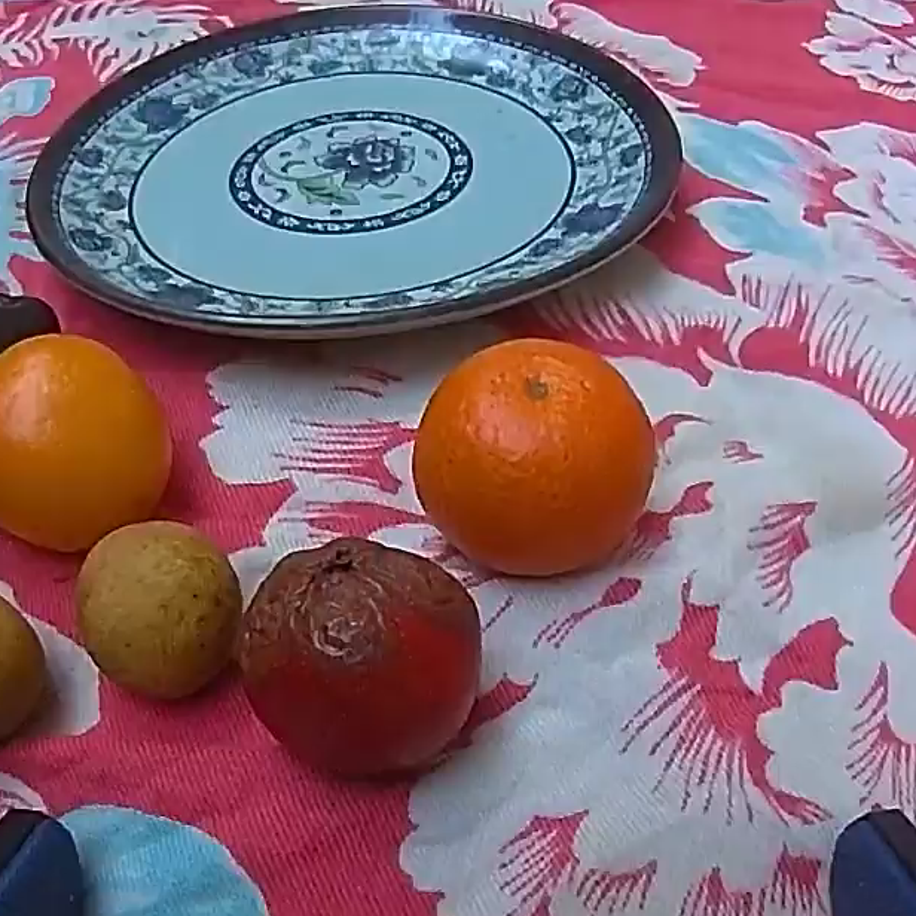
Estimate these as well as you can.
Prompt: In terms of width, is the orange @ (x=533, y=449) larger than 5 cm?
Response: No

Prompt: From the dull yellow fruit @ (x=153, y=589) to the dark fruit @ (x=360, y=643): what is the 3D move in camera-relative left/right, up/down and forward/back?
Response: 2.8 cm right / 0.6 cm down / 1.1 cm back

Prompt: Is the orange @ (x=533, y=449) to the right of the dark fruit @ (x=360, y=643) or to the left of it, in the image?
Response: Right

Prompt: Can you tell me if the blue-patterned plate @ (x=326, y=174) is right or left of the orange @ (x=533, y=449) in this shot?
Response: Left

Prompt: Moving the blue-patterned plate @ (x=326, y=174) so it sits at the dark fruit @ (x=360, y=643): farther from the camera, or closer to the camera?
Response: Closer

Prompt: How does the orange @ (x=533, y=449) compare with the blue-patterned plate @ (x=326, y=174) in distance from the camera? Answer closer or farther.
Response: Closer

